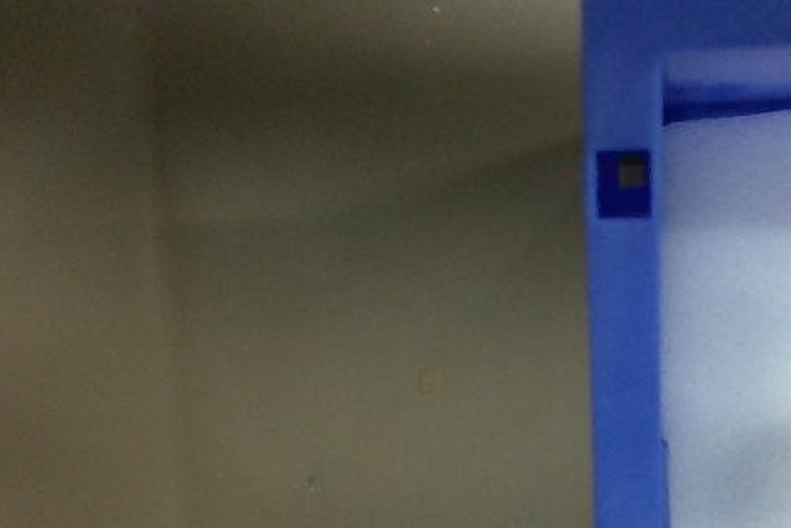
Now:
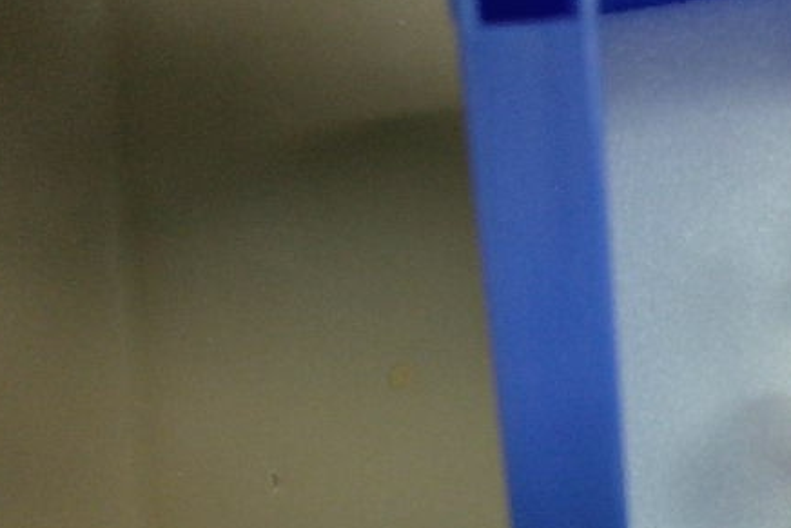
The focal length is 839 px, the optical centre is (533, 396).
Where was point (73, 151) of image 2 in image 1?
[106, 166]
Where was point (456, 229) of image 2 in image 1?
[483, 240]
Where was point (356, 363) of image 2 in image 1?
[387, 369]
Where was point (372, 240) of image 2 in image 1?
[401, 251]
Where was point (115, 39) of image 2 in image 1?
[145, 56]
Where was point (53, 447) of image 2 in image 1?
[94, 450]
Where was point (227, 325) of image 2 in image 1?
[261, 334]
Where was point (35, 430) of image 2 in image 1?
[76, 435]
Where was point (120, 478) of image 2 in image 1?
[160, 479]
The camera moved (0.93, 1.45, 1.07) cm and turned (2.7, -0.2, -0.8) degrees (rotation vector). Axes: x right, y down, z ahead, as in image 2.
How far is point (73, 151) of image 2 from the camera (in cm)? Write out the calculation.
In image 1: (106, 166)
Lens distortion: small
Without the rotation = (106, 166) rotated by (-2.7, 0.2, 0.8) degrees = (118, 203)
Disparity in y = 203 - 151 = 52 px
Pixels from centre = 203 - 396 = -193 px
Depth = (focal length · move down - pixels from centre · move ahead) / disparity = (839 · 1.45 - (-193) · 1.07) / 52 = (1216.55 - (-206.51)) / 52 = 1423.06 / 52 = 27.4 cm
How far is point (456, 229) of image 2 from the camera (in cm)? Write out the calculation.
In image 1: (483, 240)
Lens distortion: small
Without the rotation = (483, 240) rotated by (-2.7, 0.2, 0.8) degrees = (488, 280)
Disparity in y = 280 - 229 = 51 px
Pixels from centre = 280 - 396 = -116 px
Depth = (focal length · move down - pixels from centre · move ahead) / disparity = (839 · 1.45 - (-116) · 1.07) / 51 = (1216.55 - (-124.12)) / 51 = 1340.67 / 51 = 26.3 cm
